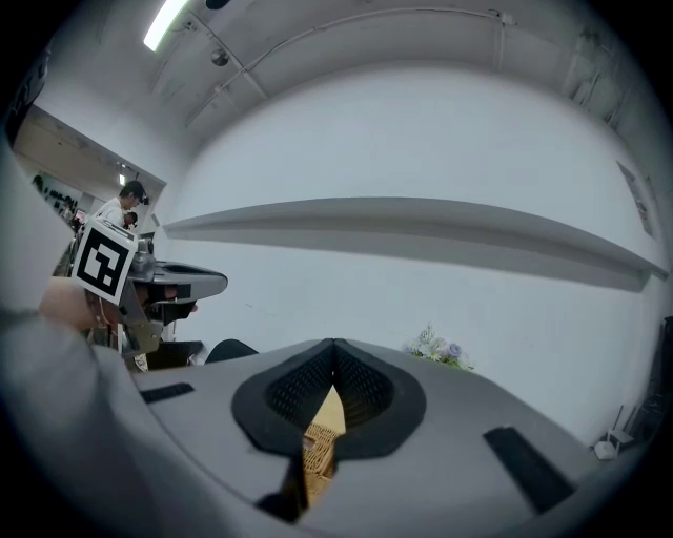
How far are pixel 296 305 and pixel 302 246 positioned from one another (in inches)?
10.73

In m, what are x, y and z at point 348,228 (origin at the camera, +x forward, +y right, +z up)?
(0.670, 0.052, 0.154)

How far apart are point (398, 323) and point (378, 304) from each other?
0.10 metres

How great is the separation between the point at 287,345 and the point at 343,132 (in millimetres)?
1007

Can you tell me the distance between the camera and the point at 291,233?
0.77 metres

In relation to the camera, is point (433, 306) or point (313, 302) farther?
point (313, 302)

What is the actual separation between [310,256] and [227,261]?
0.64 meters

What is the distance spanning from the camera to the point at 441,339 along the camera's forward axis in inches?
11.55

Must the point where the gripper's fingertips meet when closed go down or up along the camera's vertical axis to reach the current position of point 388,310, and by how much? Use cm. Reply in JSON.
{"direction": "down", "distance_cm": 11.3}

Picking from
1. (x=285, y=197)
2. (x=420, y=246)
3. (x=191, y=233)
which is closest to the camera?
(x=420, y=246)

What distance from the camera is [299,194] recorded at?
0.60m

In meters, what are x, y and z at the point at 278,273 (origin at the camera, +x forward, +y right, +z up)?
(0.751, -0.285, -0.046)

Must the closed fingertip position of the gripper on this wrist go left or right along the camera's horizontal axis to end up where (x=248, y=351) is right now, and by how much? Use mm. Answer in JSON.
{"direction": "left", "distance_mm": 419}

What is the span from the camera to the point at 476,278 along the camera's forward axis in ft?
1.49

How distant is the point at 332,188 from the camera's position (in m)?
0.55

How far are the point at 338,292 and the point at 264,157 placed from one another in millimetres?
892

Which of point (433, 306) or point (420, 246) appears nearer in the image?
point (433, 306)

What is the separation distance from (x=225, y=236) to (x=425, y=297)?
1253 millimetres

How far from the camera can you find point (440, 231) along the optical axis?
0.53 metres

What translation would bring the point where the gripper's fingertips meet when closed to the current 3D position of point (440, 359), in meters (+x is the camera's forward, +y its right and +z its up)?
(0.183, 0.241, -0.163)

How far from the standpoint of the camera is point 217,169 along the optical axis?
1077mm

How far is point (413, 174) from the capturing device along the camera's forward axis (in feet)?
1.48

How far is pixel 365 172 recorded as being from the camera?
1.696 feet

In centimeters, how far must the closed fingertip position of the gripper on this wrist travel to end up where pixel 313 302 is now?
56.2

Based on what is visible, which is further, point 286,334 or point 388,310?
point 286,334

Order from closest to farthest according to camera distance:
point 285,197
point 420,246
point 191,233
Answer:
point 420,246, point 285,197, point 191,233

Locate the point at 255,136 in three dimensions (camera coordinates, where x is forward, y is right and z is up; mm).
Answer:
(971, -642, 1015)
